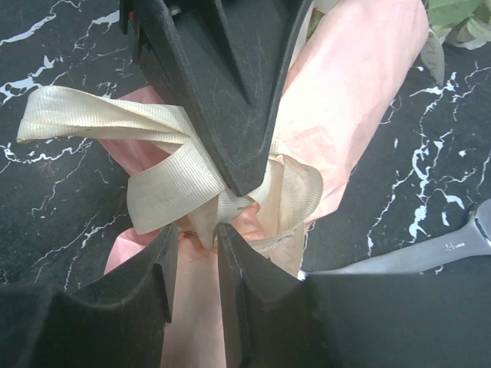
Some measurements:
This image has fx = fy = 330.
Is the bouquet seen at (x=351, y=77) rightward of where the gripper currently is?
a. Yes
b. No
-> a
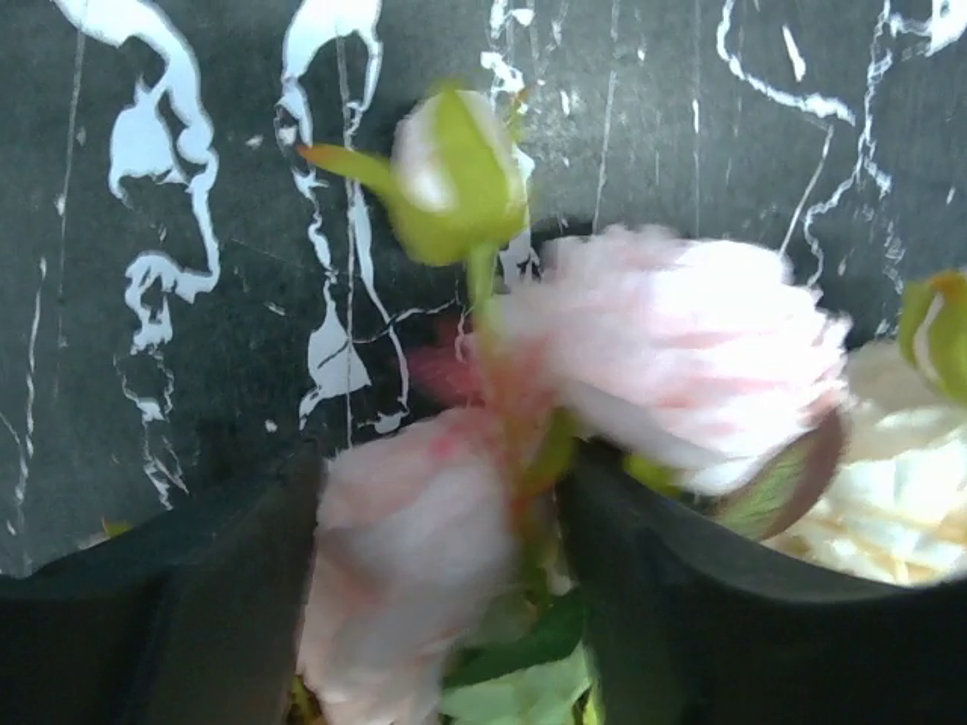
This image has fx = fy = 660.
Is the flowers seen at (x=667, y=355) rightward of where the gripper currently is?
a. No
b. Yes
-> b
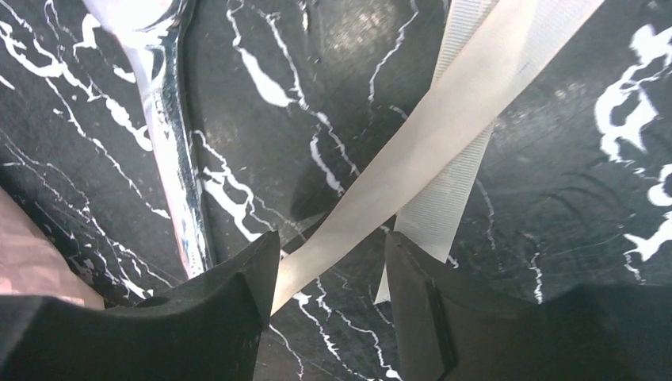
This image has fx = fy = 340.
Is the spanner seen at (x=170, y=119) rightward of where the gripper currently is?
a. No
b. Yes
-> a
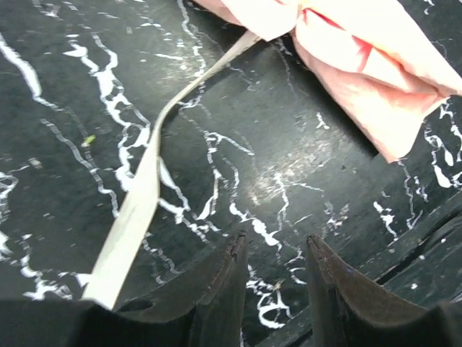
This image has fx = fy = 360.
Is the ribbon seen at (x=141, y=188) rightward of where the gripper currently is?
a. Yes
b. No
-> b
